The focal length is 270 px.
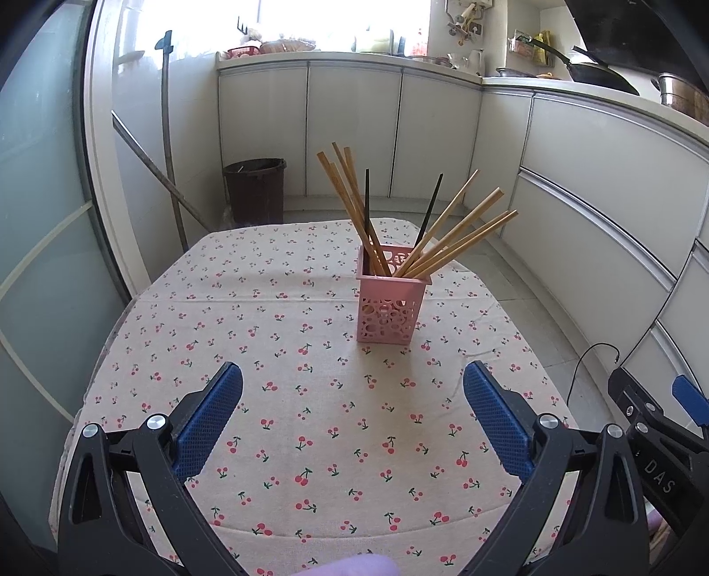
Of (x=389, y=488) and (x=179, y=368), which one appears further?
(x=179, y=368)

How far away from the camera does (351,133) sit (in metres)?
1.059

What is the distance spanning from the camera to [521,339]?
1.136 ft

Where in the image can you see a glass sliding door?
(40, 222)

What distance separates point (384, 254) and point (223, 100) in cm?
112.1

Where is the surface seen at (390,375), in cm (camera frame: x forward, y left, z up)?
(29.7, -4.1, -9.7)

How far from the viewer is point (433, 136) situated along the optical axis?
1.092 m

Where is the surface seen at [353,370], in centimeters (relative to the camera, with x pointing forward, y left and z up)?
(30.0, 0.0, -9.2)

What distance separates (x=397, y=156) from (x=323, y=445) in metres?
1.215

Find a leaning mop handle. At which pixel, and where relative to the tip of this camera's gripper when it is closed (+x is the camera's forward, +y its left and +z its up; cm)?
(167, 133), offset (33.7, 45.4, 41.4)

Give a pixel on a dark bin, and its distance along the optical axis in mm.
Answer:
(255, 191), 909 mm

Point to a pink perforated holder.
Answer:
[389, 308]

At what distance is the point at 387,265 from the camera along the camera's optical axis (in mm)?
333

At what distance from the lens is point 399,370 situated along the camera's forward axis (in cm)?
30.2

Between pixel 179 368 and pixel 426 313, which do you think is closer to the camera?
pixel 179 368

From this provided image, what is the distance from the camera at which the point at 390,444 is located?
0.231 meters

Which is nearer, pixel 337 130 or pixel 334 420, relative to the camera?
pixel 334 420

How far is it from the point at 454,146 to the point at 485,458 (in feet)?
4.255

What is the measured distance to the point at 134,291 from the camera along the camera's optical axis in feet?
1.263

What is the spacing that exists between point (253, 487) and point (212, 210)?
107.9cm

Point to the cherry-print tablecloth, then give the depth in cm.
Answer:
[283, 355], 31.0 cm

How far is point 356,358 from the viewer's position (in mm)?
314
